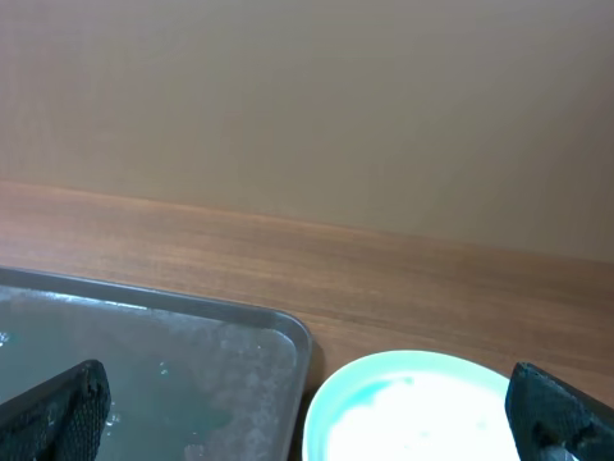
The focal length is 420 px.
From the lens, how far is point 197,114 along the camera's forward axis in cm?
60.6

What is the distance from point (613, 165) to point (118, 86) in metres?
0.695

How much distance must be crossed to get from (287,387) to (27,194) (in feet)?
1.908

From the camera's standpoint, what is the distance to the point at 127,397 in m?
0.314

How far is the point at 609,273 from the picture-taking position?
55.8cm

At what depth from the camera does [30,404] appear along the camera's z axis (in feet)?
0.230

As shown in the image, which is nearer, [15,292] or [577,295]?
[15,292]

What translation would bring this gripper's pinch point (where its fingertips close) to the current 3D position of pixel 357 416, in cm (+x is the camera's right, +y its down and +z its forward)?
(3.7, 10.3, 21.2)

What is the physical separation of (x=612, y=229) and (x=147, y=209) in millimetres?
678

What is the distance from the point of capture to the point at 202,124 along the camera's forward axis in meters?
0.611

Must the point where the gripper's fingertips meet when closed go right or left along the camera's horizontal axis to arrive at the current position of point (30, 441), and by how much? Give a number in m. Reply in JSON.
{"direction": "left", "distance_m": 0.047}

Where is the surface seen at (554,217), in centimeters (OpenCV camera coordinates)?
(34.7, -1.9, 57.6)

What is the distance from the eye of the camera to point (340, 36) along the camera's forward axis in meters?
0.529

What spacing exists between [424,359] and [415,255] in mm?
240

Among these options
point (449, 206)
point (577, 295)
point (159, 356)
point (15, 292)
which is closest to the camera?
point (159, 356)

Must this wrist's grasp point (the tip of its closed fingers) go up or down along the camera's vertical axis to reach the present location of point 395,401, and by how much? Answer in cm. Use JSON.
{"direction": "down", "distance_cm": 9.9}

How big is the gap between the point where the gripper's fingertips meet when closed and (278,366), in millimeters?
274

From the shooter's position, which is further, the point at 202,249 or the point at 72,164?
the point at 72,164

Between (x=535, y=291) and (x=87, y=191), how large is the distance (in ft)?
2.265

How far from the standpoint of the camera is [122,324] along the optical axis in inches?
15.38

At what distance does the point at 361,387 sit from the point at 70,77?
605 mm

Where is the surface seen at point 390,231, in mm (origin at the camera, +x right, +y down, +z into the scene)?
(127, 1, 629)

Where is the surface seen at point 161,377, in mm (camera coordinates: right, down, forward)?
(-117, 118, 335)

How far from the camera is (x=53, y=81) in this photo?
624mm

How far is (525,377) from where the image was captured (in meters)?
0.088

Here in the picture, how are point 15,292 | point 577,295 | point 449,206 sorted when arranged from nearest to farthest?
point 15,292
point 577,295
point 449,206

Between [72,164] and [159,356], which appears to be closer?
[159,356]
